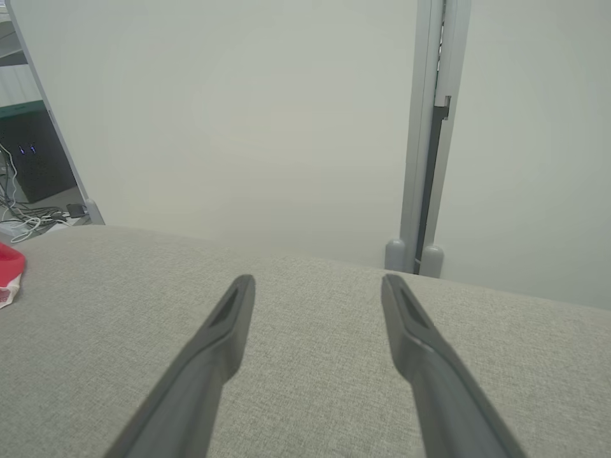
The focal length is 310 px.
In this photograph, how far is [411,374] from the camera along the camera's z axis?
77mm

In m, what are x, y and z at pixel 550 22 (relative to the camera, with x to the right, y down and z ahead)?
(0.319, -0.270, 0.408)

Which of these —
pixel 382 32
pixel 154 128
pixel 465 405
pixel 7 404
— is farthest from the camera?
pixel 154 128

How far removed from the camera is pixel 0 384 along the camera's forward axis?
213 mm

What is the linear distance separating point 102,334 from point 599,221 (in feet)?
2.196

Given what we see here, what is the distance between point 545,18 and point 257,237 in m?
0.658

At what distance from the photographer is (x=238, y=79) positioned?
25.24 inches

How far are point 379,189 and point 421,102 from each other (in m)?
0.163

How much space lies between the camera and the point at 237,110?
0.672 m

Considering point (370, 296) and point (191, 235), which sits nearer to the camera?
point (370, 296)

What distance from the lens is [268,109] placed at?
64.0cm

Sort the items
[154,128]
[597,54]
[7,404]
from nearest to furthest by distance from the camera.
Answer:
[7,404], [597,54], [154,128]

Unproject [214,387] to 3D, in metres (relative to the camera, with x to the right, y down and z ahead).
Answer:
(-0.021, 0.036, 0.069)

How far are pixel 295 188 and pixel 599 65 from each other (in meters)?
0.515

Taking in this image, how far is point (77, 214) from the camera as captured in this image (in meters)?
1.455

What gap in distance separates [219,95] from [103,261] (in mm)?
437

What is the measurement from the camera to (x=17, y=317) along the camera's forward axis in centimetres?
28.7

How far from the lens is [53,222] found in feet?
4.744

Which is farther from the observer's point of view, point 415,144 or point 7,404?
point 415,144

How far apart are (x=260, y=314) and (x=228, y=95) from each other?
54.4 cm

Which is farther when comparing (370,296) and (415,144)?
(415,144)

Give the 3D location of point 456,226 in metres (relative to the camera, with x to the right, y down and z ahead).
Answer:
(0.279, -0.004, 0.577)

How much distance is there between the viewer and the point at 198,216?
0.865 meters
